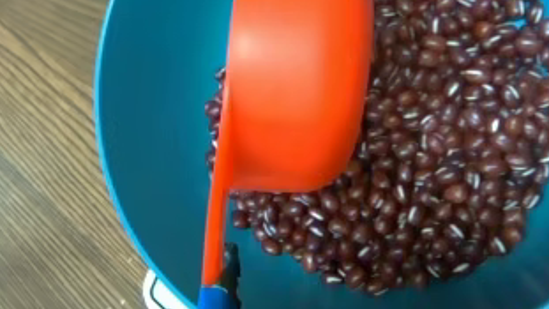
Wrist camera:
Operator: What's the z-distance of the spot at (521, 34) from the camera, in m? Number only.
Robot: 0.191
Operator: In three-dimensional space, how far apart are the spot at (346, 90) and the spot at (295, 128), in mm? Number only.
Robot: 13
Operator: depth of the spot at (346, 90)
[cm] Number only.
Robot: 11.8
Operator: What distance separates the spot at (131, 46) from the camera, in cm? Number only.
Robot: 20.2
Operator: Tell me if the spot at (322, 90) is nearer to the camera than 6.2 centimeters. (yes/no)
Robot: No
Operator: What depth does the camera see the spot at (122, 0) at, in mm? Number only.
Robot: 196
